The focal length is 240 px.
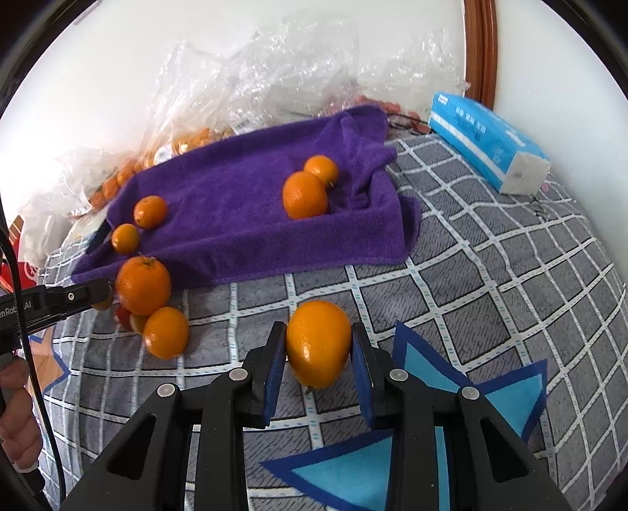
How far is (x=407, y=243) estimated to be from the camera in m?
0.162

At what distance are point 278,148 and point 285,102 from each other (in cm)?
8.0

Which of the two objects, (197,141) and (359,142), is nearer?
(359,142)

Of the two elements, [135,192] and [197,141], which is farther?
[197,141]

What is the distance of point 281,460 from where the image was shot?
0.092 m

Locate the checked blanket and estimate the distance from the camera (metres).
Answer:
[491,283], 0.125 metres

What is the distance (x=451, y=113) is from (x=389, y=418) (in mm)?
311

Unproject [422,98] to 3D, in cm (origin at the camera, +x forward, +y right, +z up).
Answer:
(31.5, 18.1, 29.4)

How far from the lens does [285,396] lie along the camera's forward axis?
0.385 feet

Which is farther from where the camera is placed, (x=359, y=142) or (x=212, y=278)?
(x=359, y=142)

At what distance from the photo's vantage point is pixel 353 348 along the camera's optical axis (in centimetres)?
10.4

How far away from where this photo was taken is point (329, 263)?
16.3 centimetres

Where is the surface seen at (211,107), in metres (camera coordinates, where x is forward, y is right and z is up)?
(0.312, -0.179, 0.270)

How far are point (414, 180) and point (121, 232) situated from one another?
31.2 centimetres

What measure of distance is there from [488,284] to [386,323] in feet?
0.238

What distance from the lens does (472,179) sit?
0.195 metres

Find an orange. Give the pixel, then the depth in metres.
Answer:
[318,343], 0.099 metres

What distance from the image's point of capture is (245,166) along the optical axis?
273 mm

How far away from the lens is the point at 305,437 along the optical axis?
0.102 m
